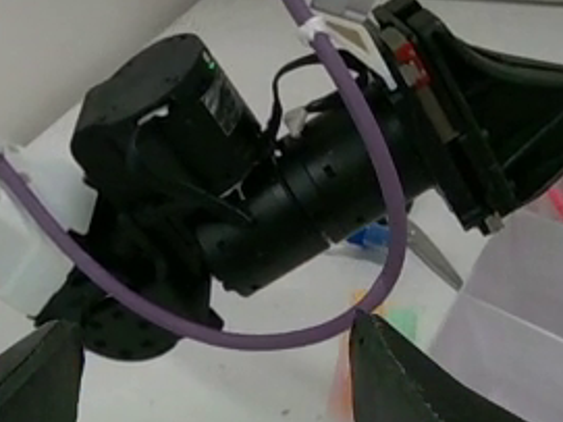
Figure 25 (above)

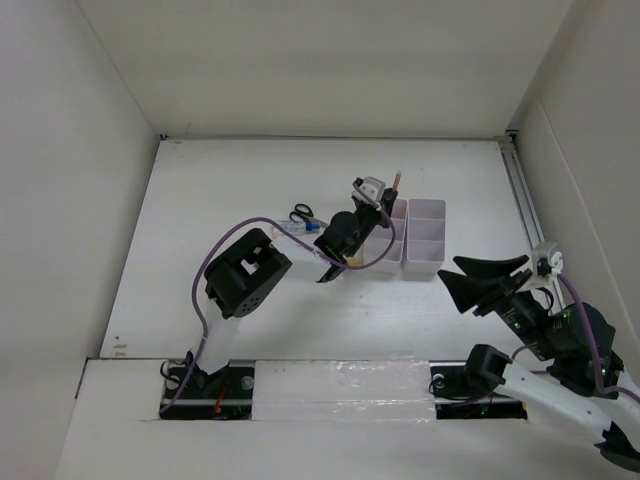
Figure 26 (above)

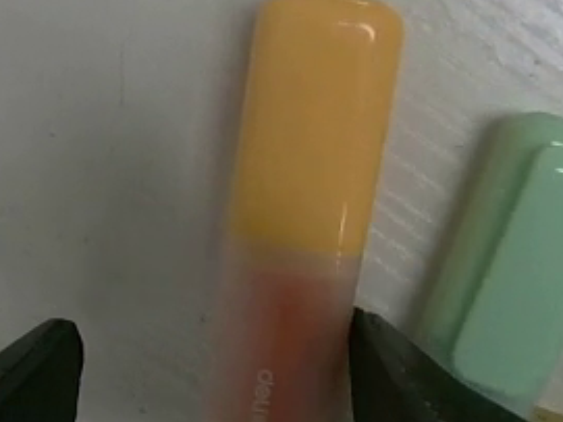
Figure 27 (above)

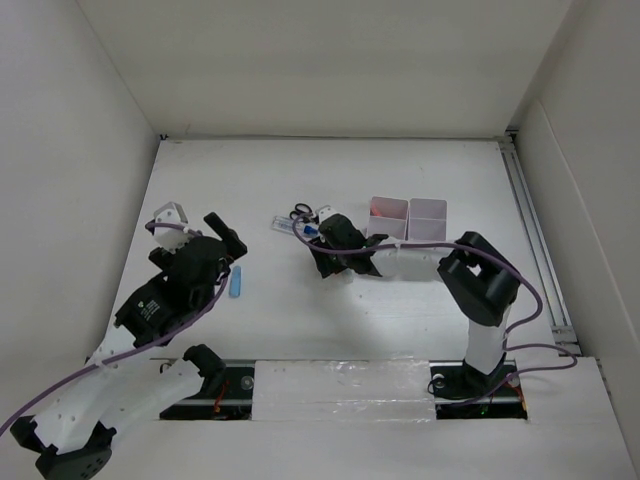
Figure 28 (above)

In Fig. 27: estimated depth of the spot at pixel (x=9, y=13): 14.6 cm
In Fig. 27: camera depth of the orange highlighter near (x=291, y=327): 13.9 cm
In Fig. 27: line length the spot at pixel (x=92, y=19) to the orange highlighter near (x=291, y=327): 6.5 cm
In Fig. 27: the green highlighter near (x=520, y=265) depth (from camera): 14.2 cm
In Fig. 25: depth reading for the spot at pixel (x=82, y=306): 38.1 cm
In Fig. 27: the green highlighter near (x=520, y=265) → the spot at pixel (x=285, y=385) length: 4.5 cm
